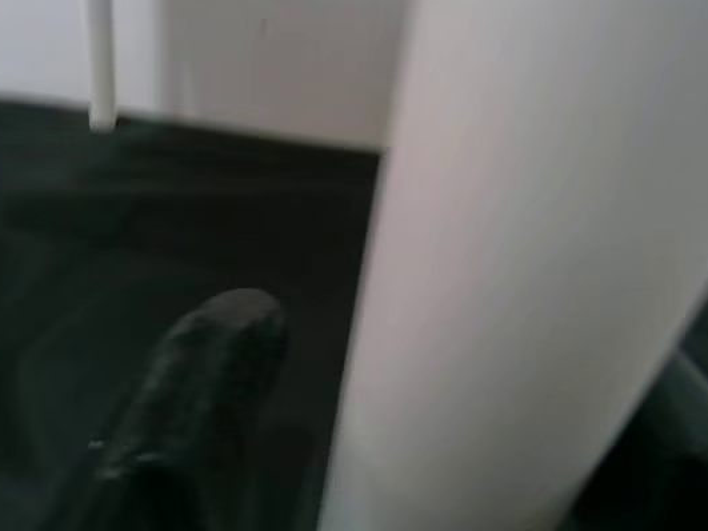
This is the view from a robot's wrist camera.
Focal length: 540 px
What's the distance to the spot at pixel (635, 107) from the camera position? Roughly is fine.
roughly 5 cm
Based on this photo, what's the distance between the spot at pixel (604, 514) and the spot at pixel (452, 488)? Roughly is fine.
roughly 2 cm
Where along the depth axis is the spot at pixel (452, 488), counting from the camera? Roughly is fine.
roughly 7 cm
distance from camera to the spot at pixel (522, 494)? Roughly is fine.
roughly 6 cm
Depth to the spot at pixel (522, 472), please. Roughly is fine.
roughly 6 cm
